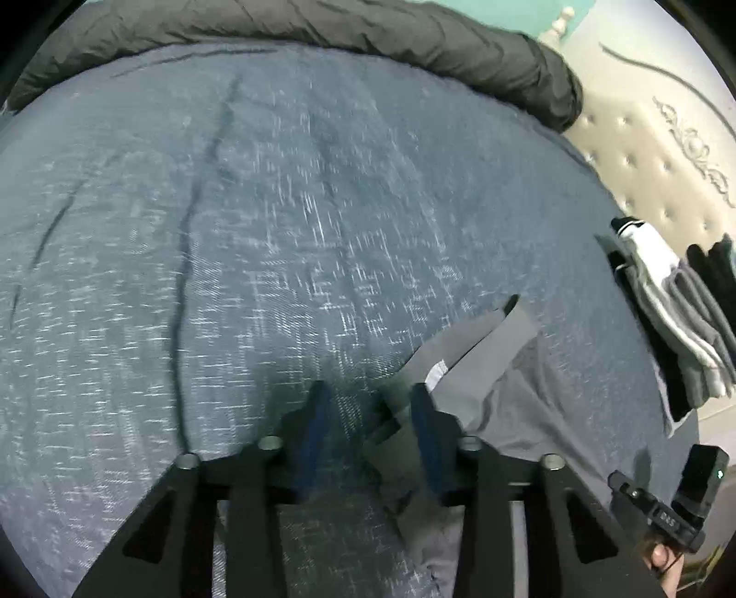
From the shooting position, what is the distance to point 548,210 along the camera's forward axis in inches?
14.38

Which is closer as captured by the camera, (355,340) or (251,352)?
(251,352)

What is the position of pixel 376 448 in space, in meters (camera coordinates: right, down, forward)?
(0.003, 0.070, 0.138)

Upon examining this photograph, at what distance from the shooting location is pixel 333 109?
0.944ft

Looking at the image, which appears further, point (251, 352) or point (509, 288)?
point (509, 288)

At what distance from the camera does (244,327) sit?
0.15 metres

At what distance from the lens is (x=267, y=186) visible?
0.646 ft

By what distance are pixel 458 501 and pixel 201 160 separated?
276 millimetres

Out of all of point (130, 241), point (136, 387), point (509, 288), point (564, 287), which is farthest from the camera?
point (564, 287)

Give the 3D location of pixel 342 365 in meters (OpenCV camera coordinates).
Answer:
(-0.015, 0.029, 0.159)

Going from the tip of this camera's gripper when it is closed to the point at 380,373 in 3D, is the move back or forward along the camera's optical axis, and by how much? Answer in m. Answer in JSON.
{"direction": "forward", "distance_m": 0.034}

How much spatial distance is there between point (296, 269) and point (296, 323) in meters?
0.04

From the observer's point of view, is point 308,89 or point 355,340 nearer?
point 355,340

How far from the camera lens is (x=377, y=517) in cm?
13.1

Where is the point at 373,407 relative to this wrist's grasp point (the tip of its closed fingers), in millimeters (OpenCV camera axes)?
(2, 17, 25)

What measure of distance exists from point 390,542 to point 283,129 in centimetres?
35.6

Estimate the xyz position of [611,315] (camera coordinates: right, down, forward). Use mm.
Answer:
(360, 1, 314)

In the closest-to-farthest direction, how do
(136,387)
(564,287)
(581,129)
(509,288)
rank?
1. (136,387)
2. (509,288)
3. (564,287)
4. (581,129)

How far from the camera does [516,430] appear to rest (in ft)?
0.59

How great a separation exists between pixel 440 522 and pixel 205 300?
0.623ft

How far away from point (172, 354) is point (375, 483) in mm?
131

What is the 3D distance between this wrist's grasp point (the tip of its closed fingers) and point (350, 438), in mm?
36

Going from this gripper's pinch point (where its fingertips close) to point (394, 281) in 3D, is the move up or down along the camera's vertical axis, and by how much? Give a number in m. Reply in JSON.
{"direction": "up", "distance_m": 0.058}

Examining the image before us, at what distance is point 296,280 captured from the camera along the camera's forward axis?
0.563 ft

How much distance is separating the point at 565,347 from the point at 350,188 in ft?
0.86

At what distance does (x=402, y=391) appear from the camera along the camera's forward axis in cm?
15.4

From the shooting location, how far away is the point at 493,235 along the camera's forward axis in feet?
0.89
